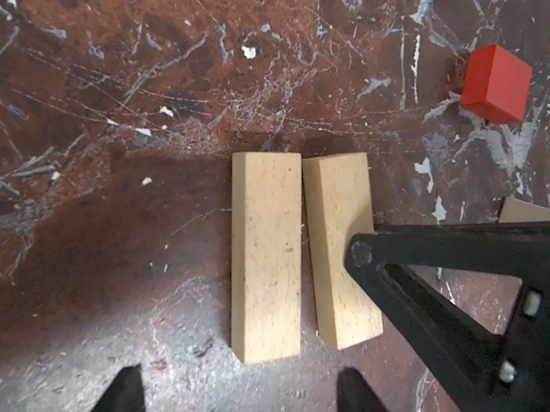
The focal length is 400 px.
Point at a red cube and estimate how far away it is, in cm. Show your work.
Location: (496, 86)
Endpoints: (465, 78), (528, 90)
Size in pixels = sqrt((528 - 465)^2 + (90 - 78)^2) = 64 px
Physical size ≈ 3.4 cm
Distance = focal length * physical size / size in pixels = 400 * 3.4 / 64 = 21.2 cm
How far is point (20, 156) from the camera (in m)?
0.133
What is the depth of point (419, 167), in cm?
20.3
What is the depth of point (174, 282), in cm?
15.3
